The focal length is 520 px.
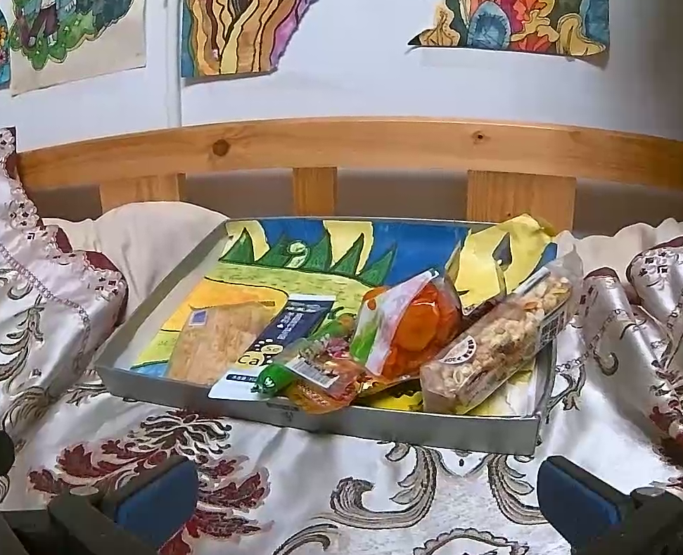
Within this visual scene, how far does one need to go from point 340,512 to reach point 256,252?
1.150ft

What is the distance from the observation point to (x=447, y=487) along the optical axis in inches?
11.02

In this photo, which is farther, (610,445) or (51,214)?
(51,214)

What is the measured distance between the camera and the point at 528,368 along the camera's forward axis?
0.35 m

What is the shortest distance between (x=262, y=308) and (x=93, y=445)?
18.8 cm

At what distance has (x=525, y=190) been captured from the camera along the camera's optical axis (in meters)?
0.53

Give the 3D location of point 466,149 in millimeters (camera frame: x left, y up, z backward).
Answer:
(-128, 136, -529)

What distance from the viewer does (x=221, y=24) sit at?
59.9 cm

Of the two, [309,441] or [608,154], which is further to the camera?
[608,154]

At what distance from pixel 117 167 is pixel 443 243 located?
40.7 cm

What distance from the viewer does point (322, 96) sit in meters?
0.61

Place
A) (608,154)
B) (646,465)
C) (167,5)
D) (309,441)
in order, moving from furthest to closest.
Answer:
(167,5) → (608,154) → (309,441) → (646,465)

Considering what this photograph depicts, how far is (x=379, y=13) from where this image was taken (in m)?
0.57

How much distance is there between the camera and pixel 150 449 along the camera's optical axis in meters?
0.33

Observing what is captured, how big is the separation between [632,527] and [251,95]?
635 mm

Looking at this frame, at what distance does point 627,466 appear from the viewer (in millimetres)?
253

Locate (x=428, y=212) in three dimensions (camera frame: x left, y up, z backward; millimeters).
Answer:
(-94, 72, -565)

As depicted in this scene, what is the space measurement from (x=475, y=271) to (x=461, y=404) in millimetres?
201

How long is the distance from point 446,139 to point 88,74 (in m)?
0.50

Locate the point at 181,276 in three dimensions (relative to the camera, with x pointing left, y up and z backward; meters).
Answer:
(0.164, 0.003, -0.524)

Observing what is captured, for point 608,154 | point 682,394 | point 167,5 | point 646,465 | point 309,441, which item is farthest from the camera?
point 167,5

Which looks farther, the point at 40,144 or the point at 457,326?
the point at 40,144

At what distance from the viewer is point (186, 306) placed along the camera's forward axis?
51.1 centimetres
